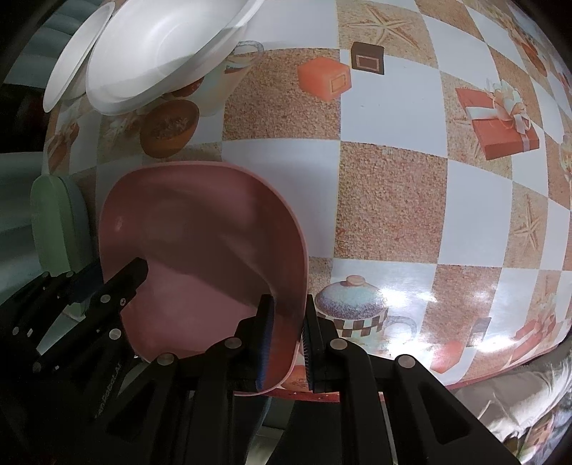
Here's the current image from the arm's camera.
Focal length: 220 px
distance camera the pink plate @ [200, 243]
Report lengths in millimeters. Its depth is about 133 millimeters.
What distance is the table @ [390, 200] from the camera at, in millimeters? I'd say 117 millimeters.
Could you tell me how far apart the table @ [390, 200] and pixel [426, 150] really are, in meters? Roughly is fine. ~0.04 meters
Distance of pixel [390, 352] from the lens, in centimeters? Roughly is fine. Somewhere near 14 centimeters.
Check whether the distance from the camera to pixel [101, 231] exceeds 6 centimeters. Yes.
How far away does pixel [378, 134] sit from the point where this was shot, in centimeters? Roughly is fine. Somewhere near 11 centimeters.
